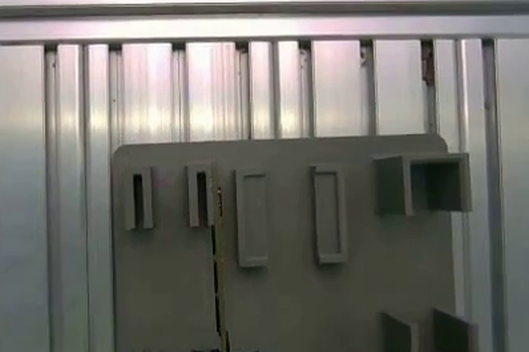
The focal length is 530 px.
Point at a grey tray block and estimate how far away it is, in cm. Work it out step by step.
Location: (447, 193)
Opposite edges: (377, 186), (468, 182)
Span in pixels = sqrt((468 - 377)^2 + (186 - 182)^2) = 91 px
Real span: about 5.0 cm
Distance from the camera = focal length * real span / span in pixels = 530 * 5.0 / 91 = 29.1 cm
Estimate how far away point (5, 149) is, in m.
0.326
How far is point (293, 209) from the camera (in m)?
0.321
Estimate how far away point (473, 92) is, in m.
0.336
